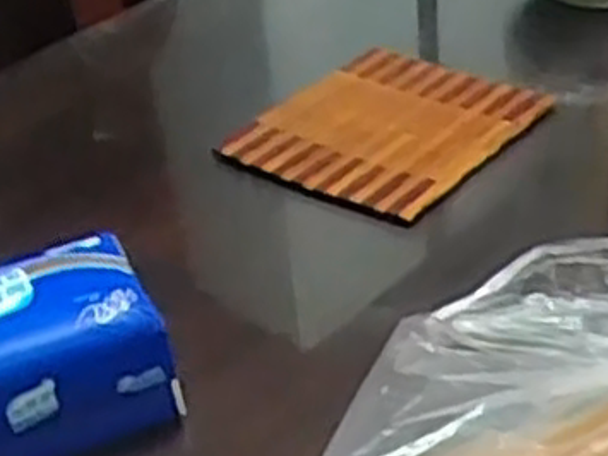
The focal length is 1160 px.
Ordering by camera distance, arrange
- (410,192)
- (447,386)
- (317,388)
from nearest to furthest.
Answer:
(447,386) < (410,192) < (317,388)

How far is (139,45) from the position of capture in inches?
55.53

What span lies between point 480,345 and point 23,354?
234 millimetres

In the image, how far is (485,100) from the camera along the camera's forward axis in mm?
924

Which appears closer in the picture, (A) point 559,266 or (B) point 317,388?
(A) point 559,266

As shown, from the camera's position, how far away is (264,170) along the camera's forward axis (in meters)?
0.87

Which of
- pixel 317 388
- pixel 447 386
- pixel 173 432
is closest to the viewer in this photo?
pixel 447 386

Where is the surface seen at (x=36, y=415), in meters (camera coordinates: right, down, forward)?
(-0.138, 0.097, 0.612)

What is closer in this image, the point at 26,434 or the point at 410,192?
the point at 26,434

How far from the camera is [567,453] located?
0.45 metres

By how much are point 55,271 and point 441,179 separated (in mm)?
312

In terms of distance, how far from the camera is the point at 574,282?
66.4 centimetres

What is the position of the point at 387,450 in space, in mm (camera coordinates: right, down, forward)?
(36, 94, 489)

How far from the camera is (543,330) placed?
580 mm

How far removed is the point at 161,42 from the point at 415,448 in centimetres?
101.7

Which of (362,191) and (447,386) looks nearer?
(447,386)

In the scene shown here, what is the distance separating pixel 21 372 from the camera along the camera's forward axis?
0.61 m

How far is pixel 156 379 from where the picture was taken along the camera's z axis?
0.63m

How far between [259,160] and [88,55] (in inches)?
22.59

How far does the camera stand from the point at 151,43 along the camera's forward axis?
1.41 metres

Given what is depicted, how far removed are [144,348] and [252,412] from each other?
1.45 m

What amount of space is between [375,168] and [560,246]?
236 mm

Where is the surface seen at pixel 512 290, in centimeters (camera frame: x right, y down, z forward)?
(12.0, 3.6, 65.6)
